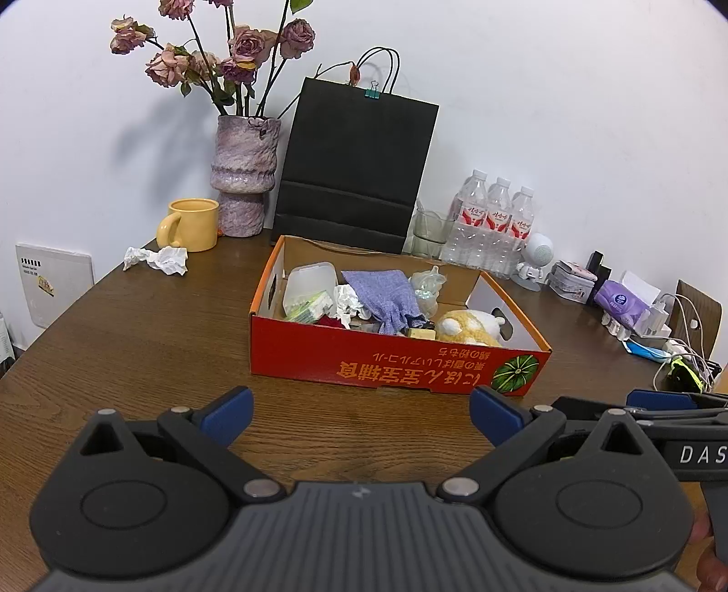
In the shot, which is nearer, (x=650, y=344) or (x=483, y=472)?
(x=483, y=472)

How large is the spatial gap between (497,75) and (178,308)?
0.77m

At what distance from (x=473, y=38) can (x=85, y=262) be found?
1.17m

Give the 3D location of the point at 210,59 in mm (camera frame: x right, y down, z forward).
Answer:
(-282, -459, 466)

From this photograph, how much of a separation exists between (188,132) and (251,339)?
610 millimetres

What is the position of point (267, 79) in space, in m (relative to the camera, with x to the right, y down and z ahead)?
(-0.199, -0.477, 0.583)

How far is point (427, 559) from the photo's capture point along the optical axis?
0.04 metres

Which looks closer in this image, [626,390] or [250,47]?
[250,47]

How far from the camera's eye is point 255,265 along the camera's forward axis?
0.55 metres

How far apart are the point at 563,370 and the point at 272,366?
16.93 inches

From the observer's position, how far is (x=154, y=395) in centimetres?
27.0

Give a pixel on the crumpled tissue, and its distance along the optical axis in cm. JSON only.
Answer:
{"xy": [157, 260], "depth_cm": 45.8}

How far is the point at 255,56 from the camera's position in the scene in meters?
0.41

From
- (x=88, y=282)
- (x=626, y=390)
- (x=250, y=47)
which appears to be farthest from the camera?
(x=88, y=282)

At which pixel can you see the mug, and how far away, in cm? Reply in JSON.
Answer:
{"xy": [189, 225], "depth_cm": 51.8}

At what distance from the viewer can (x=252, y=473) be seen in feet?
0.21

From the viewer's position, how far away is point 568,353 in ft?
1.68

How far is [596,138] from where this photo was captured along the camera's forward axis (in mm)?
641

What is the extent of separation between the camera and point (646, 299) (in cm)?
59.1
